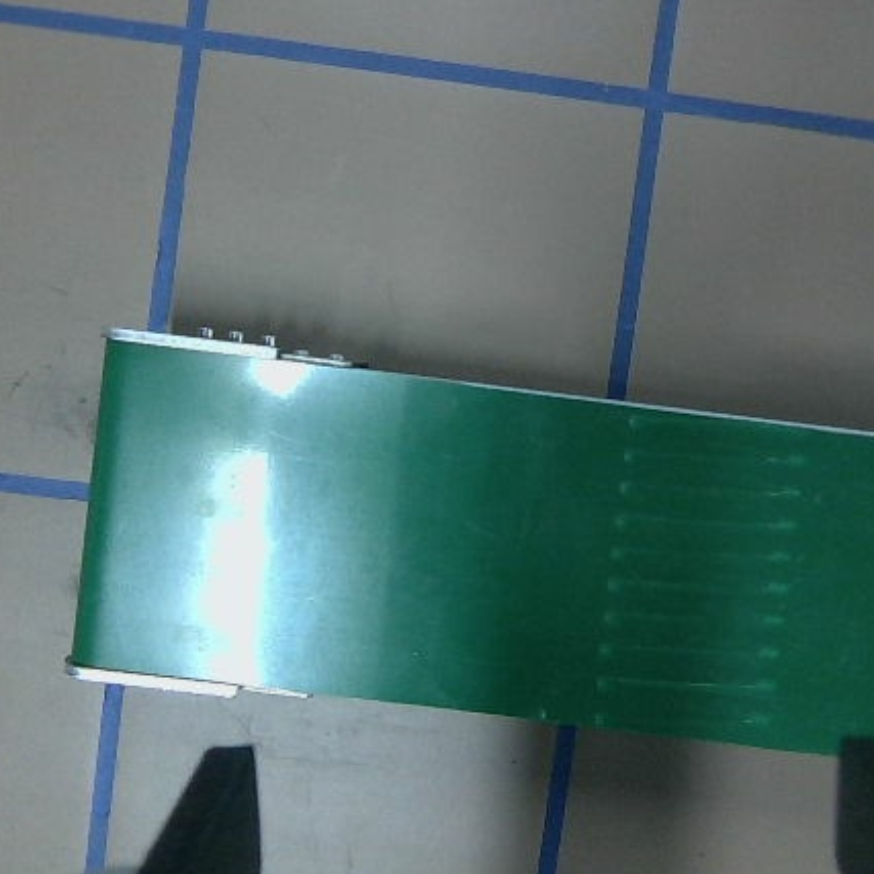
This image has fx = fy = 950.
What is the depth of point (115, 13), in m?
0.49
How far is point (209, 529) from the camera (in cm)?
43.1
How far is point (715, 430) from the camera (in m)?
0.43
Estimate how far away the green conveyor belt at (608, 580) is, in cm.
43.2
